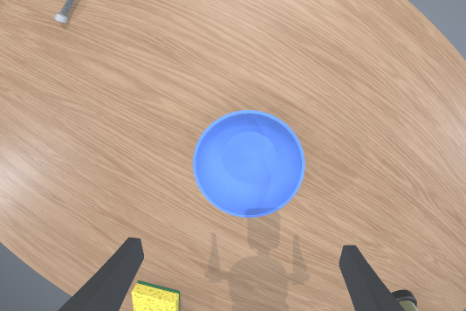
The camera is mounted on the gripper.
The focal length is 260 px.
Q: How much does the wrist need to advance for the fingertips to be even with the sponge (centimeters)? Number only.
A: 15.9
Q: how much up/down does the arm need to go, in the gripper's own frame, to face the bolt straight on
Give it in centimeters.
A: 20.3 up
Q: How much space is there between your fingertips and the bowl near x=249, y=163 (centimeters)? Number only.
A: 18.4
